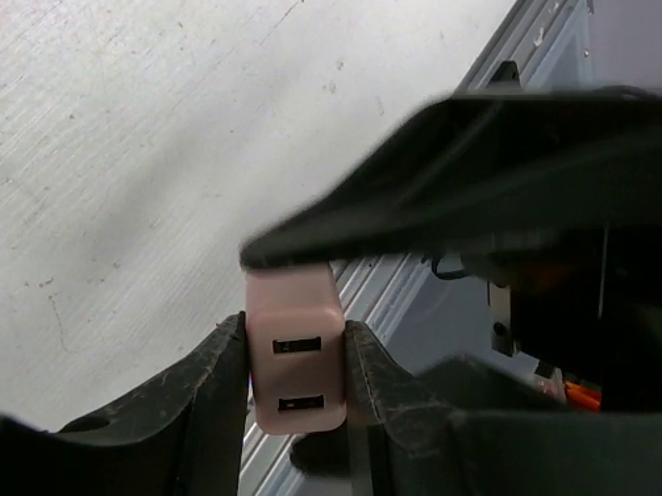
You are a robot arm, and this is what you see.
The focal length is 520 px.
- Compare the depth of the surface at <404, 104> and the surface at <336, 71>. Which is farther?
- The surface at <404, 104>.
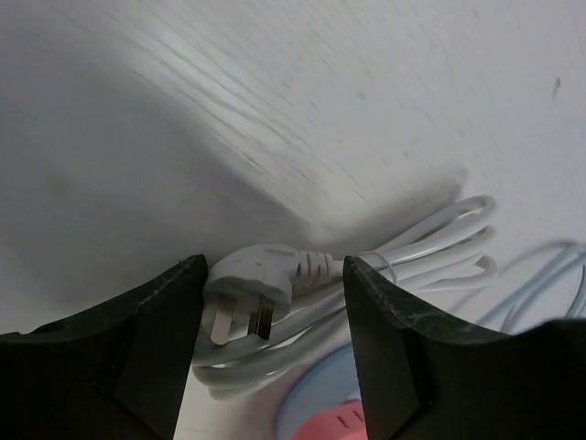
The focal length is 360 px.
- Compare the depth of the surface at <187, 205> and the surface at <73, 407>. Which is farther?
- The surface at <187, 205>.
